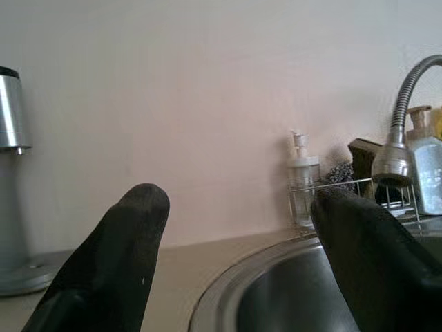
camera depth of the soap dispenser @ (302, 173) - 49 cm
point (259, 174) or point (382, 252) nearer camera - point (382, 252)
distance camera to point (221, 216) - 55 cm
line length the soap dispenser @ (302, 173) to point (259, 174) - 9 cm
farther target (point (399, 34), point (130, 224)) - point (399, 34)
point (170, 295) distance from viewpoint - 35 cm
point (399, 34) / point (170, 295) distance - 59 cm
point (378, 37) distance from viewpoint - 52 cm
